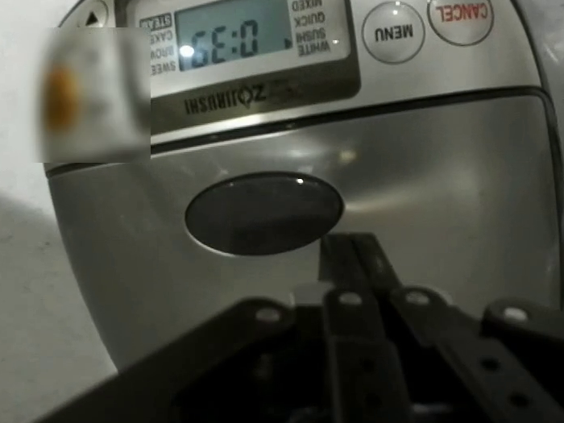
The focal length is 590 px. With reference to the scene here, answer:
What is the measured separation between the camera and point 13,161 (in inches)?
17.91

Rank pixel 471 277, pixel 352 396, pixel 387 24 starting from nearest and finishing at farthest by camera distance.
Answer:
pixel 352 396, pixel 387 24, pixel 471 277

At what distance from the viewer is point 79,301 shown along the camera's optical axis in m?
0.543

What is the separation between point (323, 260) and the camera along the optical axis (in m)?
0.155

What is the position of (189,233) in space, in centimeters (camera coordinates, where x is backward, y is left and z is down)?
(-22.5, 3.6, 0.8)

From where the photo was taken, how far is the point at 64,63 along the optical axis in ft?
0.739

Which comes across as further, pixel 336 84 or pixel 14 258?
pixel 14 258

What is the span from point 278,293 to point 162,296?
1.94 inches

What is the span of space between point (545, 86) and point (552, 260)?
0.223ft

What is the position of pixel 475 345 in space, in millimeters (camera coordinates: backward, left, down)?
(-106, -33, 23)

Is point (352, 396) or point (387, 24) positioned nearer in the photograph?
point (352, 396)

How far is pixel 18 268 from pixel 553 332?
502mm

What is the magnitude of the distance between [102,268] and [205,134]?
8.1cm

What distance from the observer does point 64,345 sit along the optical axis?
1.915ft

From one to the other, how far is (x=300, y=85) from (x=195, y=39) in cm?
4.3

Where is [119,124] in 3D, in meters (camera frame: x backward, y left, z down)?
(-0.219, 0.061, -0.033)

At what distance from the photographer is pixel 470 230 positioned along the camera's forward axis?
0.221 m

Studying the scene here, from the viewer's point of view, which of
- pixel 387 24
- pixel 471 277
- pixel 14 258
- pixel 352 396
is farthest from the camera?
pixel 14 258

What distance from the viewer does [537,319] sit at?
0.122 m

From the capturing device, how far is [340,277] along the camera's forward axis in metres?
0.142

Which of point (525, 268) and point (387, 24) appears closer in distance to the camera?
point (387, 24)

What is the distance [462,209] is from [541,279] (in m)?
0.052

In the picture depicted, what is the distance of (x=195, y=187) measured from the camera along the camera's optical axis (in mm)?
217
